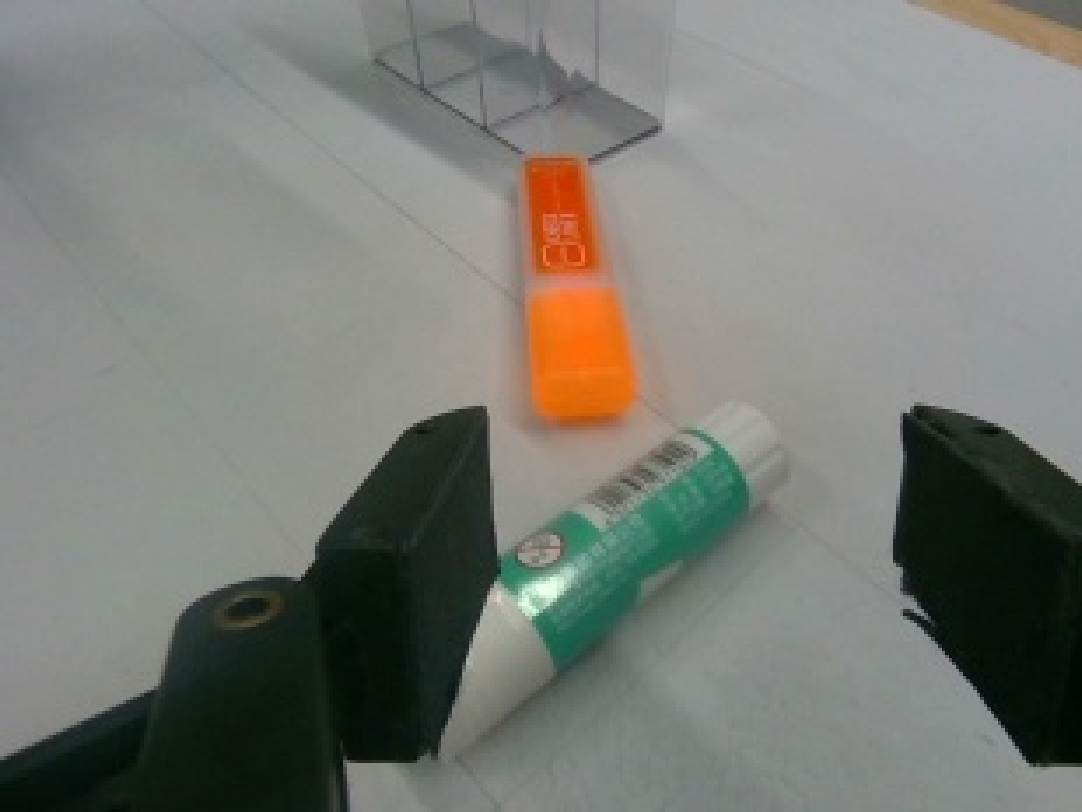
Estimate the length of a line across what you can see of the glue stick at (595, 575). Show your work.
True span ≈ 2.3 cm
Edge pixels: (550, 521), (624, 610)
Span in the image = √((624 - 550)² + (610 - 521)²) = 116 px
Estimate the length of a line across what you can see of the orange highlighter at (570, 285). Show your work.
True span ≈ 2.3 cm
Edge pixels: (526, 289), (610, 282)
Span in the image = √((610 - 526)² + (289 - 282)²) = 84 px
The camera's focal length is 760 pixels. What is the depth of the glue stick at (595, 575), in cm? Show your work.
Distance = focal length × true span / span in the image = 760 × 2.3 / 116 = 15.1 cm
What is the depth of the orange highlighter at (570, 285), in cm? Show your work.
Distance = focal length × true span / span in the image = 760 × 2.3 / 84 = 20.8 cm
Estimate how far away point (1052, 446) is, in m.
0.20
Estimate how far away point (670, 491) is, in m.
0.16
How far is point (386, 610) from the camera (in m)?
0.06
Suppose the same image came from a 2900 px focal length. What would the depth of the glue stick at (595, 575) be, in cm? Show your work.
Distance = focal length × true span / span in the image = 2900 × 2.3 / 116 = 57.5 cm
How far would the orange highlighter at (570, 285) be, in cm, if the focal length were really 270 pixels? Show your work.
Distance = focal length × true span / span in the image = 270 × 2.3 / 84 = 7.4 cm
